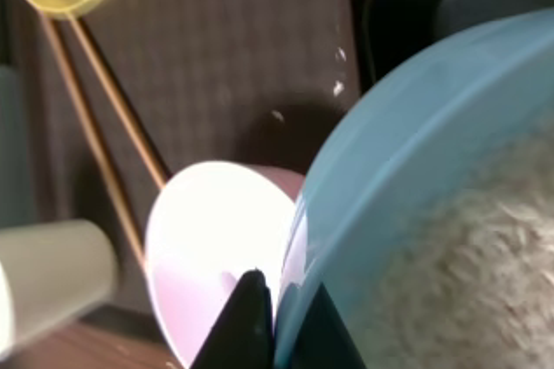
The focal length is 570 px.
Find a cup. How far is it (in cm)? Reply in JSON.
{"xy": [35, 271], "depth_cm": 34.5}
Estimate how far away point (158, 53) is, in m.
0.352
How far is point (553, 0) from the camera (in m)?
0.208
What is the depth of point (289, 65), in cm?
28.7
